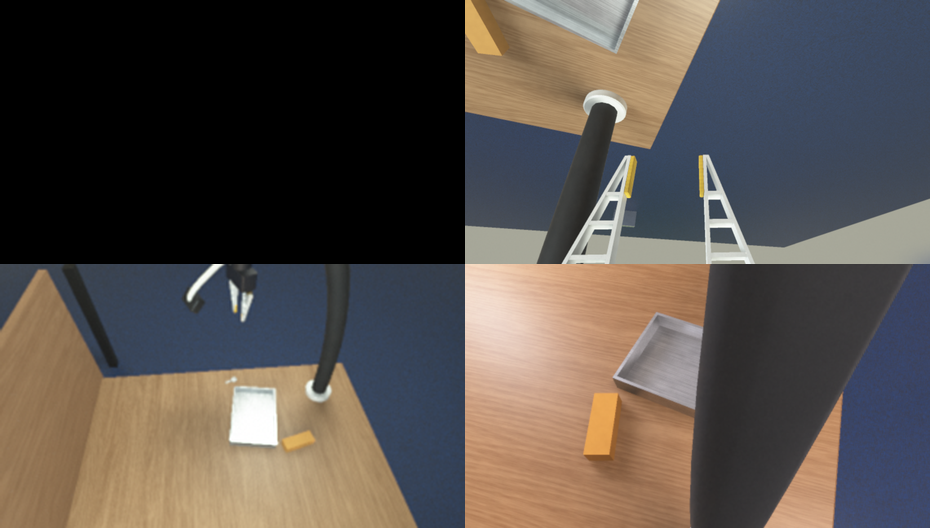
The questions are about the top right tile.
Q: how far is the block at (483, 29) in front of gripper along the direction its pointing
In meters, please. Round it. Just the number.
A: 0.27
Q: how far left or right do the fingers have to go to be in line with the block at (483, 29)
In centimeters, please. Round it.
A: 30 left
